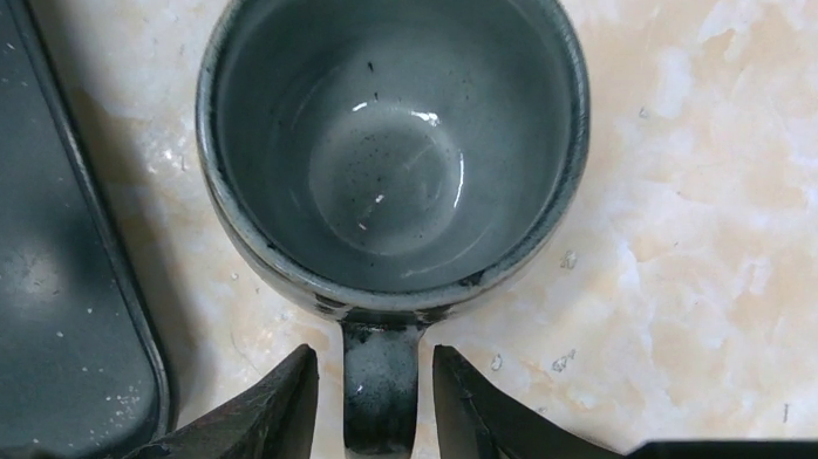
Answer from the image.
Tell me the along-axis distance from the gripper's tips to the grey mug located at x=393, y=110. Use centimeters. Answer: 4.5 centimeters
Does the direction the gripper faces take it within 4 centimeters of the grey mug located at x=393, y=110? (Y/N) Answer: N
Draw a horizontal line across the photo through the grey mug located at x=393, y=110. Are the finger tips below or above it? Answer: below
